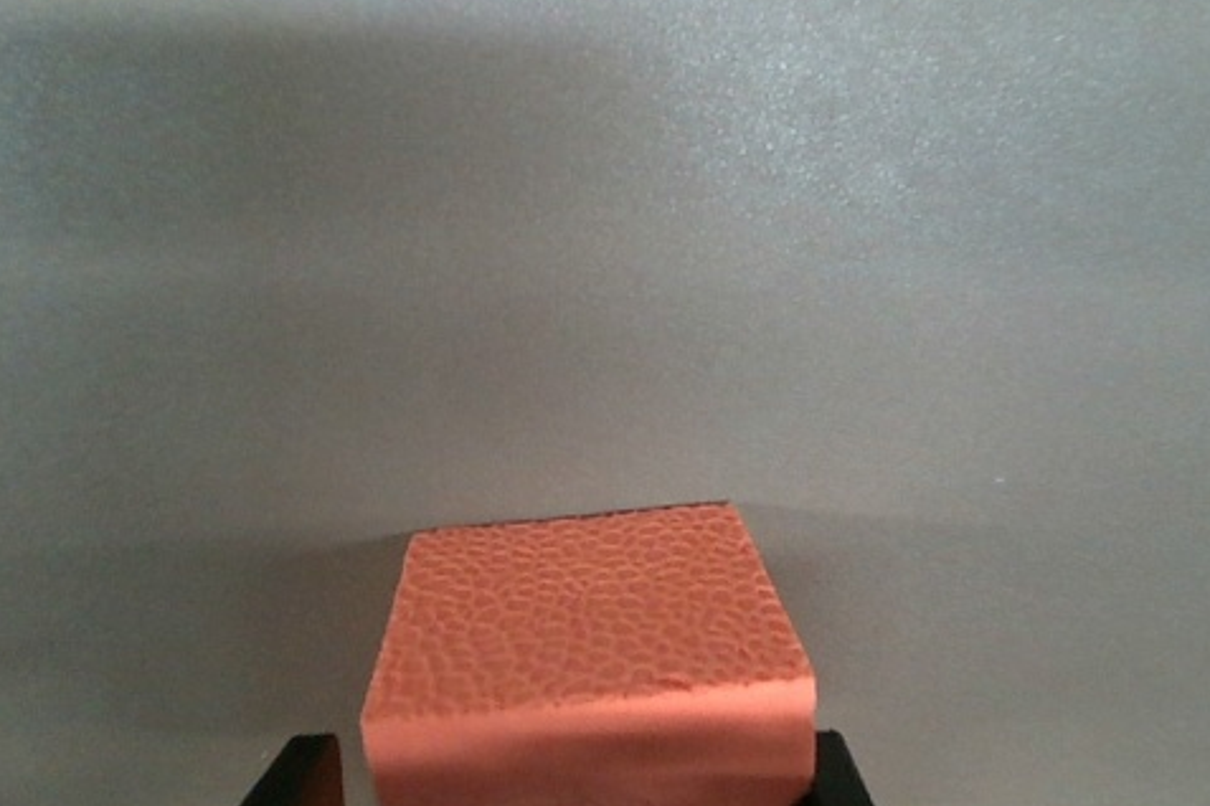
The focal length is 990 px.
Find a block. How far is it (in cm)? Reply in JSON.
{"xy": [589, 705], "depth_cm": 13.0}
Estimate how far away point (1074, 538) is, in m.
0.192
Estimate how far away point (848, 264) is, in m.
0.173
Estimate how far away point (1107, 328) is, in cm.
18.0
